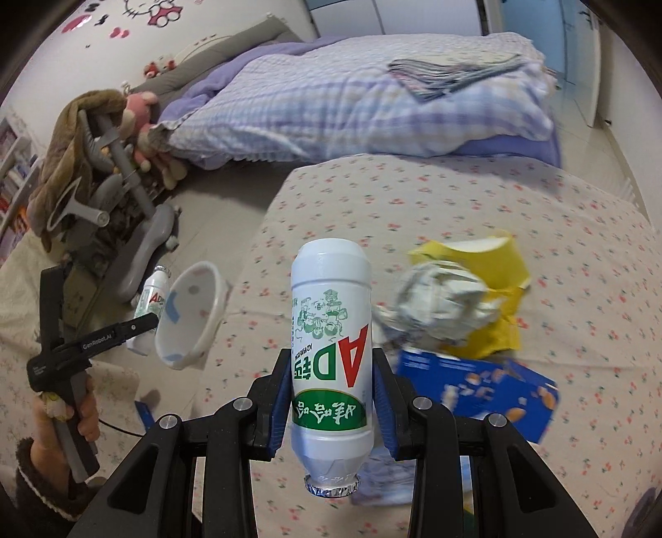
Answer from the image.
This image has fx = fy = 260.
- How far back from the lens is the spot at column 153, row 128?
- approximately 90.2 centimetres
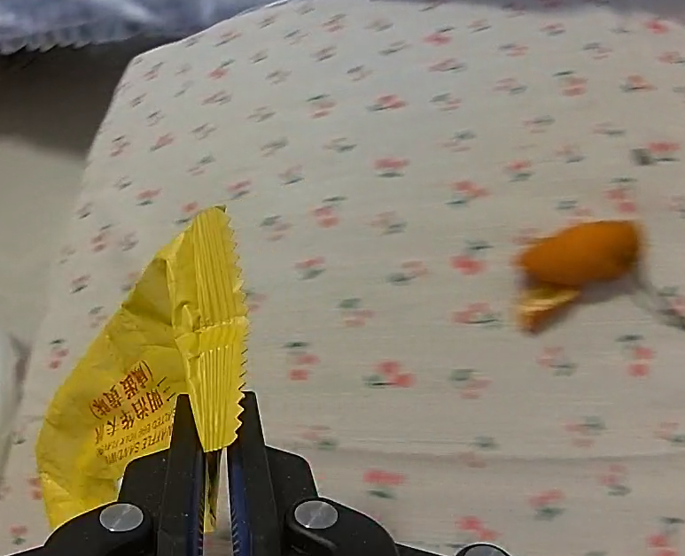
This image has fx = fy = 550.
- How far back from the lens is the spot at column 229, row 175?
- approximately 30.7 centimetres
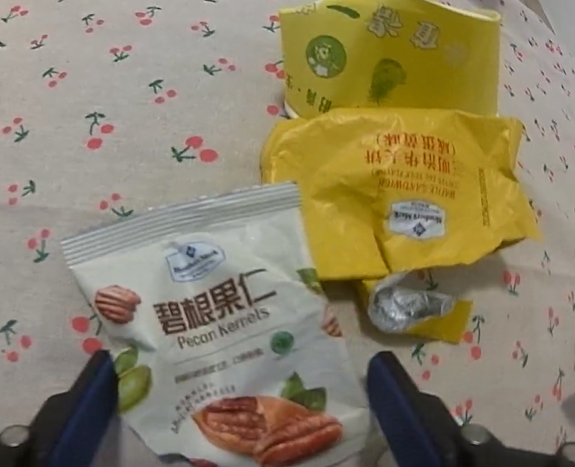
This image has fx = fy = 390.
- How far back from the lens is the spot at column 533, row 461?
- approximately 6.5 centimetres
